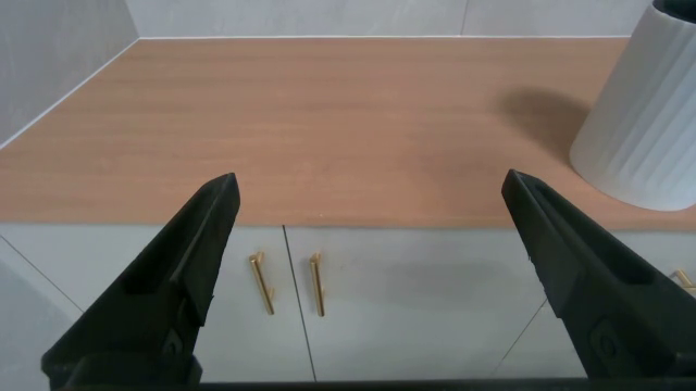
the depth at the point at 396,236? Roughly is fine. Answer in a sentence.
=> The depth is 442 millimetres.
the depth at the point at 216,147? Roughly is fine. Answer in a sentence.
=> The depth is 526 millimetres.
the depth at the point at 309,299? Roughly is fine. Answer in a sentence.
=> The depth is 604 millimetres.
